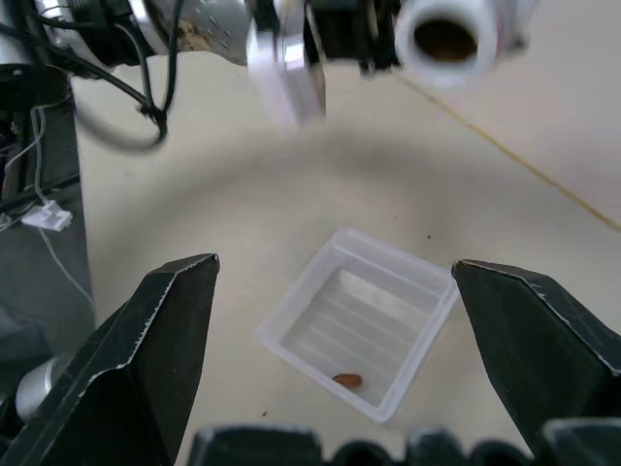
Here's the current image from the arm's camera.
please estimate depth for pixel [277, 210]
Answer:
360 millimeters
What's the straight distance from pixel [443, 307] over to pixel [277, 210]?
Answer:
170 millimeters
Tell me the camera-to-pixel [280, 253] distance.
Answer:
328 millimeters
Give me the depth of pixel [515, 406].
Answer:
77 millimeters
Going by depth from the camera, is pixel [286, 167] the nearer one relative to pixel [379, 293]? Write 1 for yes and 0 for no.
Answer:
0
